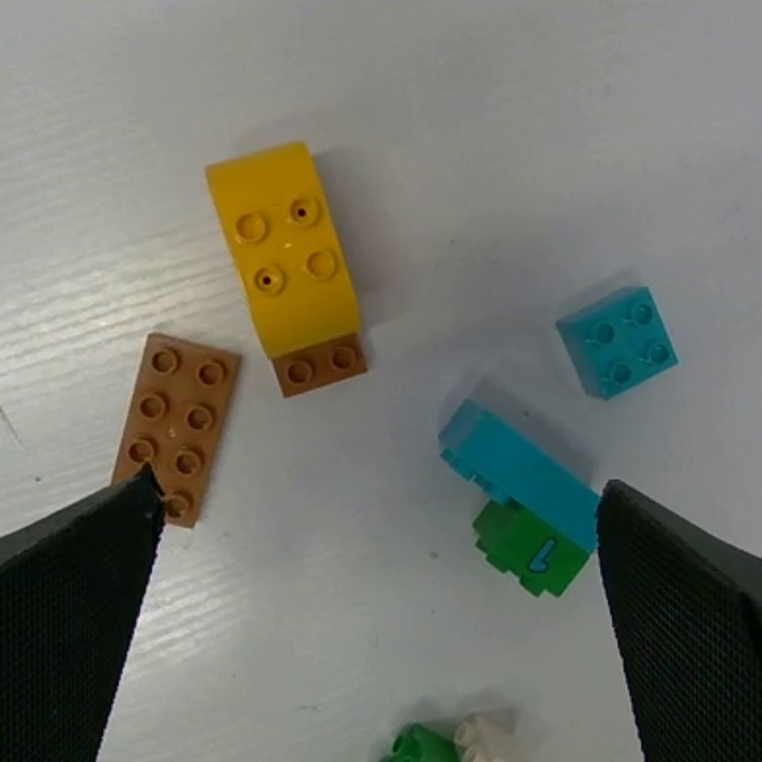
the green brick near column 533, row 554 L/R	right
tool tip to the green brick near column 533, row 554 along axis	4.7cm
